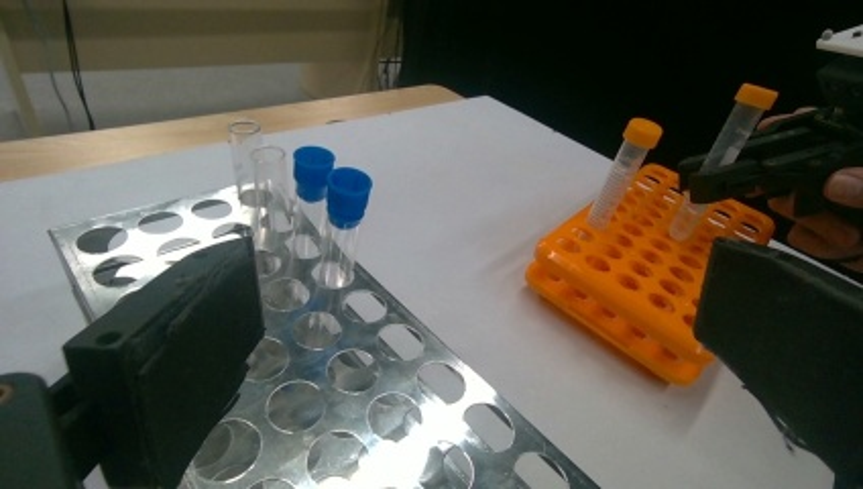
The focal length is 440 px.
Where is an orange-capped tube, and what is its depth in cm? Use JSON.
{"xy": [642, 133], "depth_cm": 27.6}
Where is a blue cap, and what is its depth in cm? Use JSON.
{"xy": [312, 157], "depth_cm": 17.8}
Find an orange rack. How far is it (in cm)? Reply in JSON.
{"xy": [619, 274], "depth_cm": 29.0}
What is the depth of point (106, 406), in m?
0.056
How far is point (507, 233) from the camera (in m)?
0.388
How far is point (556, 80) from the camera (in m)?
1.251
